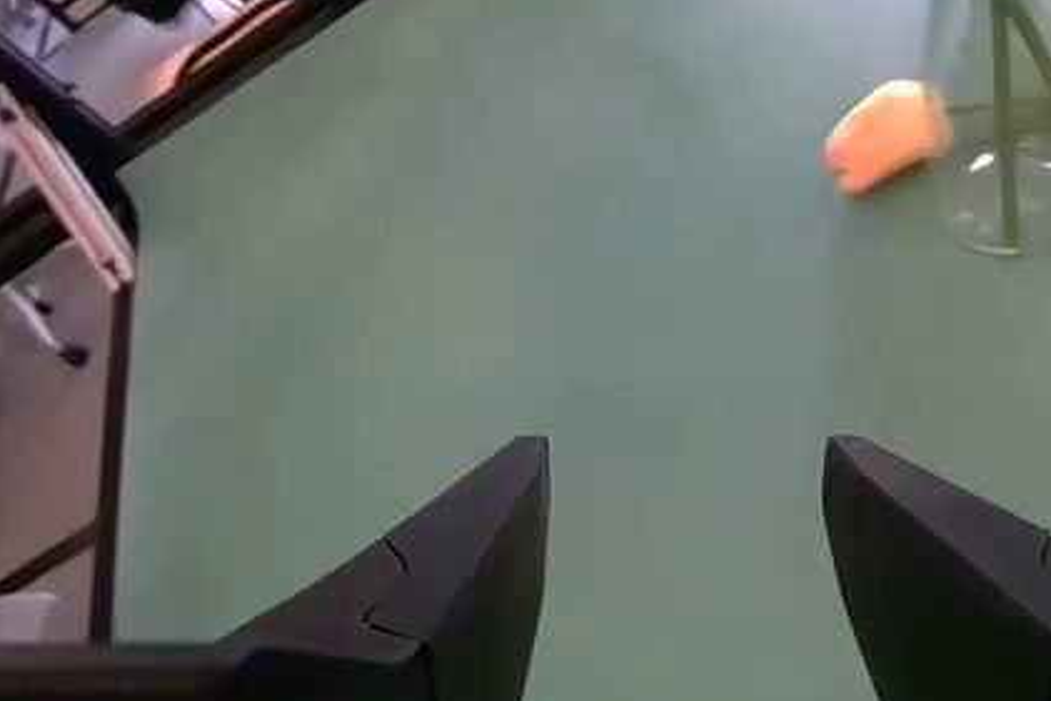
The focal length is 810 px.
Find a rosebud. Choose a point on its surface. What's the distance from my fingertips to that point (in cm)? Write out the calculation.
Where the fingertips would meet: pixel (711, 478), depth ≈ 10.9 cm
Rosebud: pixel (884, 133), depth ≈ 29.6 cm
Ahead = object depth − fingertip depth = 29.6 − 10.9 = 18.7 cm
Right of the fingertips ≈ 8.2 cm
Down from the fingertips ≈ -9.5 cm
Total distance = √(ahead² + right² + down²) = √(18.7² + 8.2² + (-9.5)²) = 22.5 cm
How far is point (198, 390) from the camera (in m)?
0.43
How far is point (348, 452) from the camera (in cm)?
36.0
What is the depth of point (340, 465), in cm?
35.7
